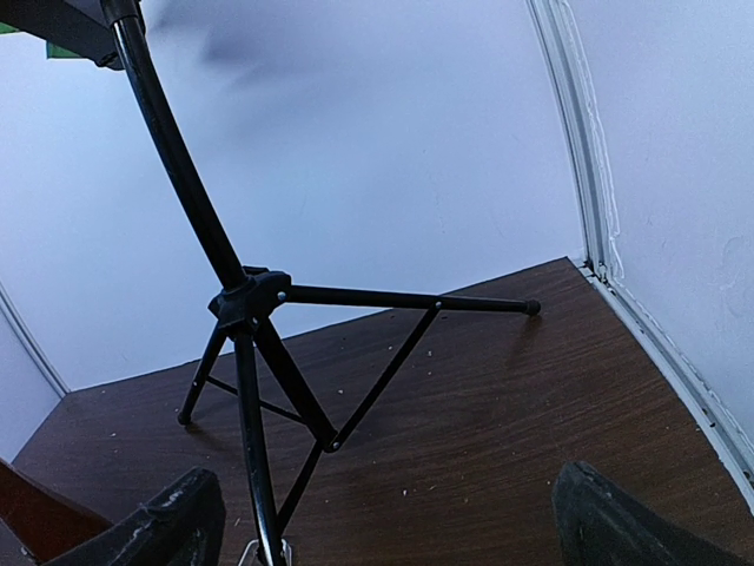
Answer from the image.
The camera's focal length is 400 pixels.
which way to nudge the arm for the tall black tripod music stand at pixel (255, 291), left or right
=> I'd say left.
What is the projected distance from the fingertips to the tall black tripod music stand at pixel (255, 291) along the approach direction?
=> 17.6 cm in the pointing direction.
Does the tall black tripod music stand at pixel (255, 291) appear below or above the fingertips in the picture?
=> The tall black tripod music stand at pixel (255, 291) appears above the fingertips in the picture.
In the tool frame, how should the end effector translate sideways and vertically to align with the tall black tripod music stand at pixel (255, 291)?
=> Move the gripper 8.9 cm to the left and 2.5 cm down.
